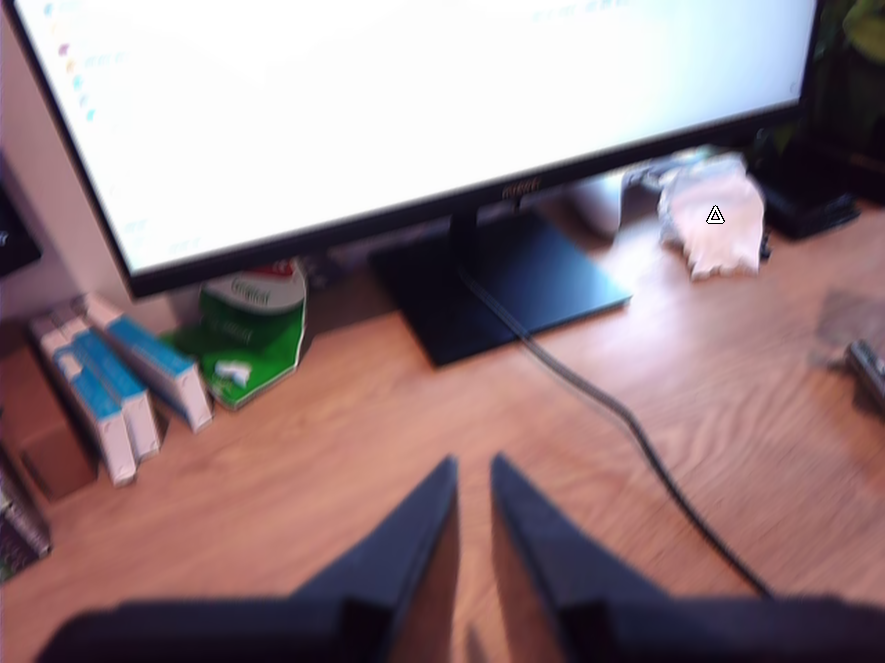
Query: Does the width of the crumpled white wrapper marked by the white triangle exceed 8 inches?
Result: No.
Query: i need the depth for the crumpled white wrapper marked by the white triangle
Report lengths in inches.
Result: Around 22.6 inches.
